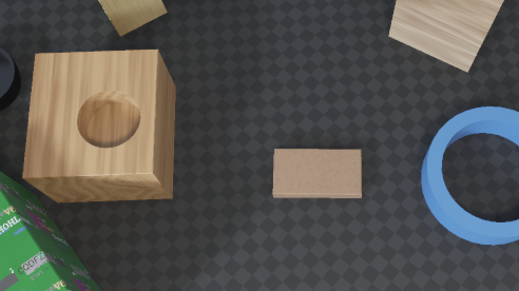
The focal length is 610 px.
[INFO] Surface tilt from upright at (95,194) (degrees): 0°
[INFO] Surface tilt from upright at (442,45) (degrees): 0°
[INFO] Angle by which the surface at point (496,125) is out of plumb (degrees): 0°
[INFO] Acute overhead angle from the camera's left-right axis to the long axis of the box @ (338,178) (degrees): 2°
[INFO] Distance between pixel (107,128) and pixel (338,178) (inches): 6 inches
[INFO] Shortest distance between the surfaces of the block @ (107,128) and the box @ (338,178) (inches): 3 inches
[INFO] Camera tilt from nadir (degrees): 22°
